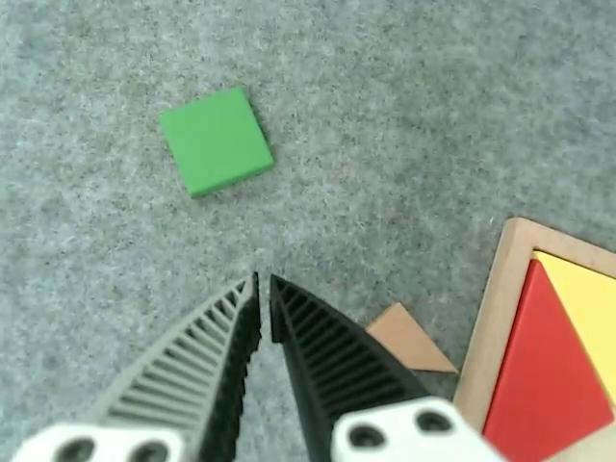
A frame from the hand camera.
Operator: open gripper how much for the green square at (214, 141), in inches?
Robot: 1.4
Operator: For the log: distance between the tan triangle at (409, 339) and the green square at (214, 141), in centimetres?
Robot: 10.7
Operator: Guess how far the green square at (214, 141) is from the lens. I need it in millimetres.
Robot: 172
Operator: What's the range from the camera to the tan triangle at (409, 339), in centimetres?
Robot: 16.6
